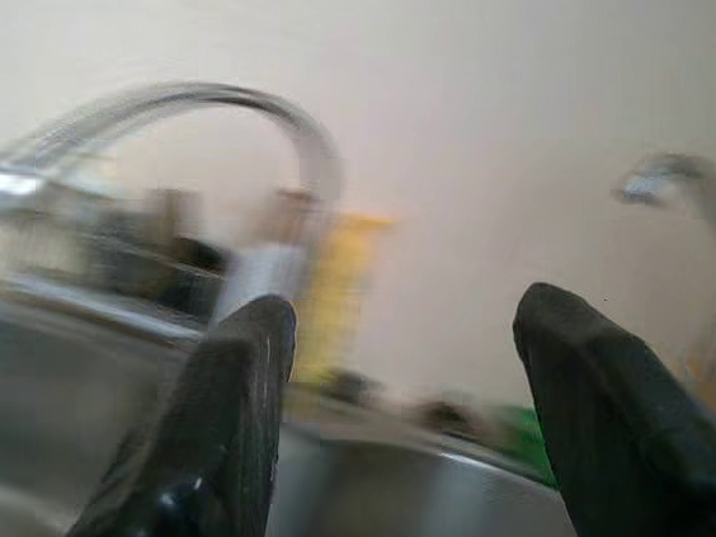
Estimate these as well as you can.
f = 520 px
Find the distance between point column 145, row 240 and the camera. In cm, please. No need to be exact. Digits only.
51

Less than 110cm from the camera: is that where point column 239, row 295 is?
Yes

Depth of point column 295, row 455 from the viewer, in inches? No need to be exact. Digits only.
15

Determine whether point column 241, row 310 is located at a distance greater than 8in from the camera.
No

